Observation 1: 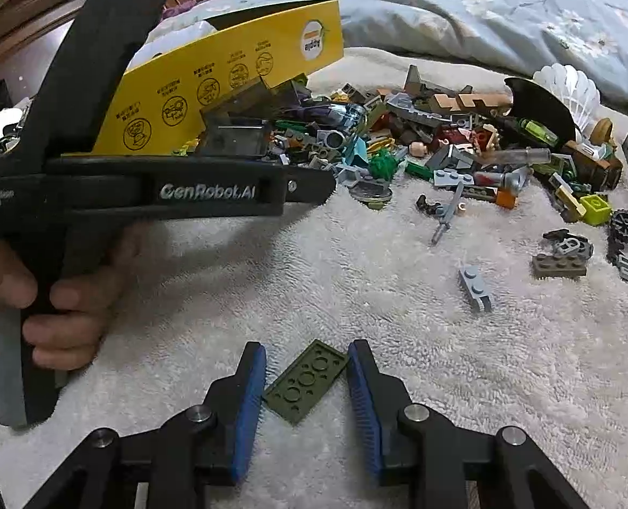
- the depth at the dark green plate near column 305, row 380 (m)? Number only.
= 0.107
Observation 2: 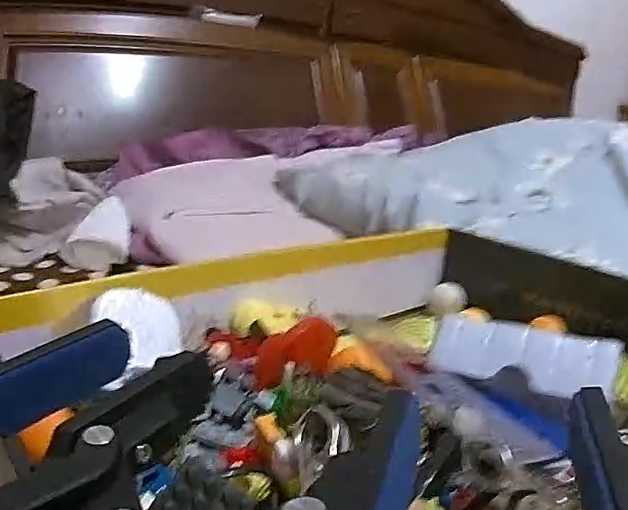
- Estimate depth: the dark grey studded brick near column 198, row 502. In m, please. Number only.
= 0.178
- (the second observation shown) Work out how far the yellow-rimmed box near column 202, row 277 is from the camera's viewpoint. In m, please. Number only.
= 0.428
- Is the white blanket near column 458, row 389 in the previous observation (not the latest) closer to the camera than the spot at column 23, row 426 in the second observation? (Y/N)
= Y
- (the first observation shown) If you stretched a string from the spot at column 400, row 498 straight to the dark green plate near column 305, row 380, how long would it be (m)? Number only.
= 0.051
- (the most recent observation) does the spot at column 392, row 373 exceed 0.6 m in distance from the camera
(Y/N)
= N
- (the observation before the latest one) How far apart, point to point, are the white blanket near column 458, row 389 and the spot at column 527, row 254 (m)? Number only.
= 0.074
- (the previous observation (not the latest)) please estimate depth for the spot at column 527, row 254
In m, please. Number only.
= 0.127
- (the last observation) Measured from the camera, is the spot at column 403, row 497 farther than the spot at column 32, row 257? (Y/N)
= N
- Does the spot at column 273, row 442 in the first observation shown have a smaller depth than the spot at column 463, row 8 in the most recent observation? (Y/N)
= Y
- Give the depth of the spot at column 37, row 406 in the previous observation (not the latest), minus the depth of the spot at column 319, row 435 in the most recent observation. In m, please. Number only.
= -0.104
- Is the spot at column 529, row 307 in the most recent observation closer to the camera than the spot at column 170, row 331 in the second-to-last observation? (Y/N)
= N
